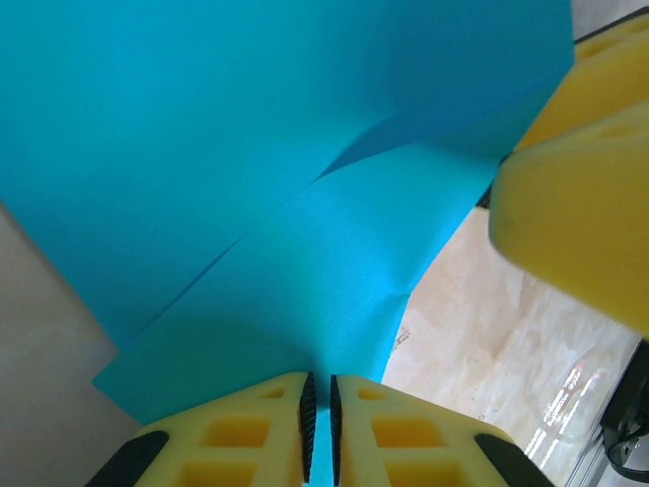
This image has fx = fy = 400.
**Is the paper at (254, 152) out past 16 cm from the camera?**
No.

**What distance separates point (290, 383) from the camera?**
About 8.3 cm.

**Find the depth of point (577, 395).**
That's 22.2 cm.

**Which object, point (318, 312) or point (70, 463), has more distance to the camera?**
Point (318, 312) is further.

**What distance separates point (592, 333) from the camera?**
The depth is 21.4 cm.

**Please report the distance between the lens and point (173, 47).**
Around 6.1 cm.

